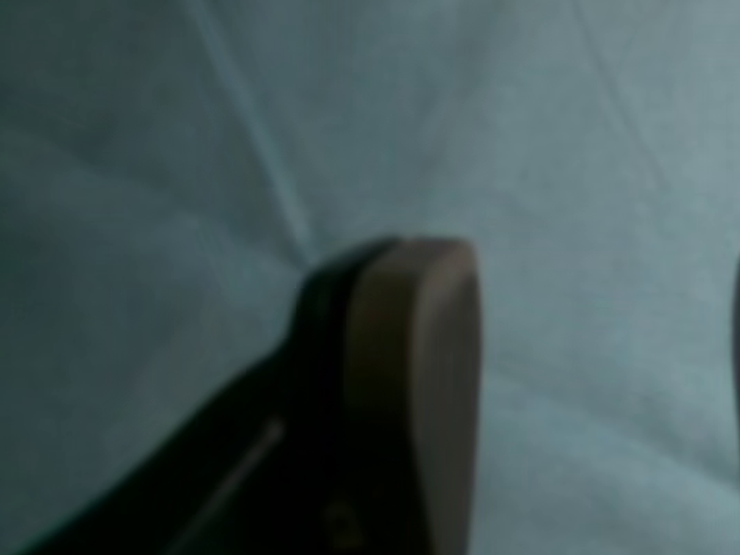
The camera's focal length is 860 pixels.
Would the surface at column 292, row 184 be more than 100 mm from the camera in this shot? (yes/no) Yes.
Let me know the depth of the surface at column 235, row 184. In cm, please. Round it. 24 cm.
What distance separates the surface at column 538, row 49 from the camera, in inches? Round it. Roughly 11 in.
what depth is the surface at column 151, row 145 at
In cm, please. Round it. Estimated at 23 cm.
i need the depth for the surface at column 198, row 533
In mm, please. The camera is 69 mm from the surface at column 198, row 533.
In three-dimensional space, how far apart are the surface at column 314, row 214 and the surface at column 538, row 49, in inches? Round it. I get 4 in.
